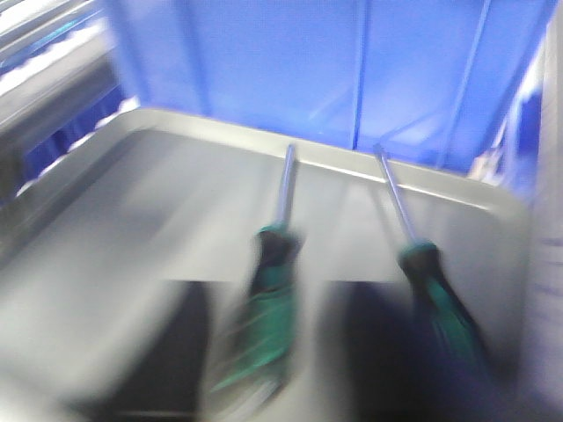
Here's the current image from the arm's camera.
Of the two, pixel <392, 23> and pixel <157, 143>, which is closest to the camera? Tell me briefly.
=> Pixel <392, 23>, I think.
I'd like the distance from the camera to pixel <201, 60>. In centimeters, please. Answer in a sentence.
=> The depth is 36.2 cm.
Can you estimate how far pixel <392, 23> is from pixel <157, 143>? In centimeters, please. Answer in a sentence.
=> I'd say 22.3 cm.
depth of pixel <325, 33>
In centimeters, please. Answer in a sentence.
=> That's 29.8 cm.
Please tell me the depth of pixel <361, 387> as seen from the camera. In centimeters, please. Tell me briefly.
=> 7.3 cm.
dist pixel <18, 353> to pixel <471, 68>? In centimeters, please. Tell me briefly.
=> Around 32.1 cm, point to point.
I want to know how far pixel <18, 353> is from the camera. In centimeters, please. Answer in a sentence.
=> Pixel <18, 353> sits about 25.6 cm away.
